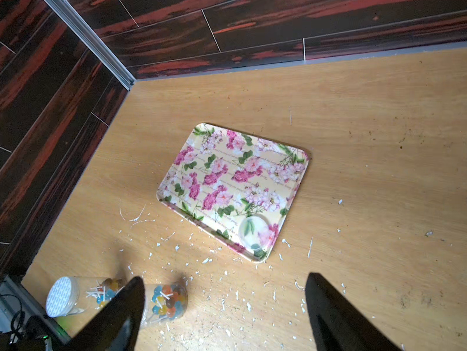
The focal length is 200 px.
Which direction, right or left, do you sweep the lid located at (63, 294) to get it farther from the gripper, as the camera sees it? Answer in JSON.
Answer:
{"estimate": "left"}
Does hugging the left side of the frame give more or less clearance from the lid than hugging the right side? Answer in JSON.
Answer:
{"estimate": "less"}
